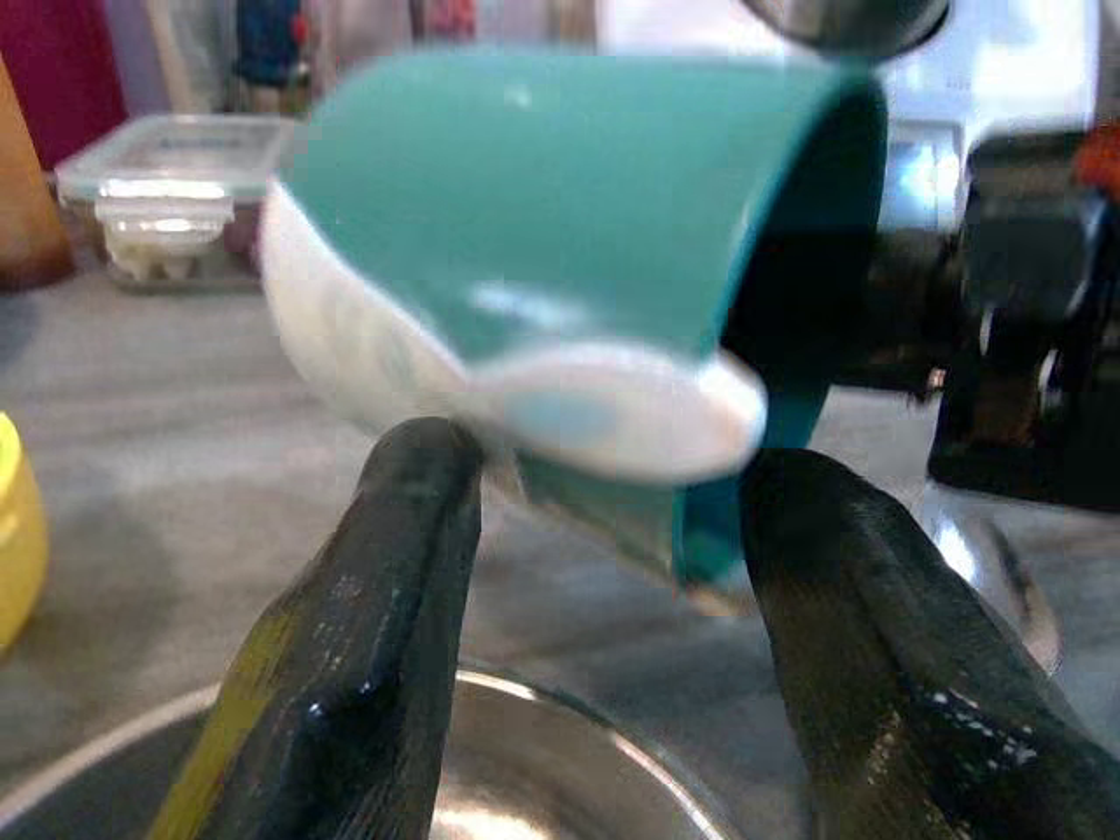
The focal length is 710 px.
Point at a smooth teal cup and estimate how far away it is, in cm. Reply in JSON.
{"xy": [569, 254], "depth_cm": 8.5}
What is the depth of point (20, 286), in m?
0.36
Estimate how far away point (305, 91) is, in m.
0.49
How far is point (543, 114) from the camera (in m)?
0.10
